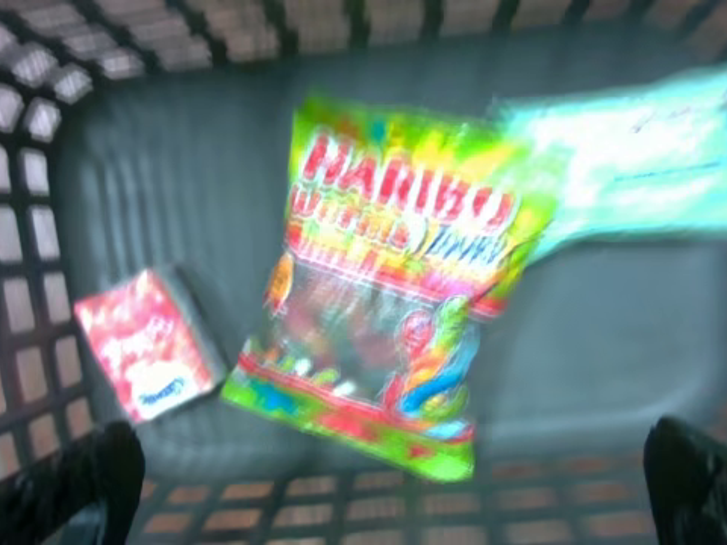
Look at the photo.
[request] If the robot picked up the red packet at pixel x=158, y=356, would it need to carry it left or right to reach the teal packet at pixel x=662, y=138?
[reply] right
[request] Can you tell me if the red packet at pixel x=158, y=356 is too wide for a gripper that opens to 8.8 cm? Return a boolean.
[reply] false
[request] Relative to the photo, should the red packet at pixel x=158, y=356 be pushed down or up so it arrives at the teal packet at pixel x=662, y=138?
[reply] up
